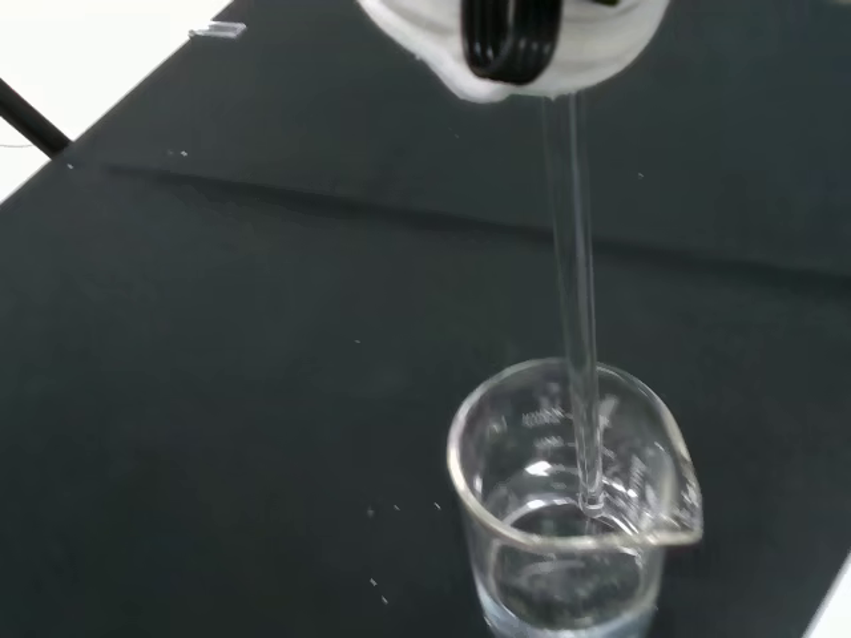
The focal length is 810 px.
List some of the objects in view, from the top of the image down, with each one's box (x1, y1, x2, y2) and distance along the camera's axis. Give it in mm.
1. clear plastic piece: [189, 21, 246, 40]; 661 mm
2. clear glass beaker: [448, 359, 702, 638]; 237 mm

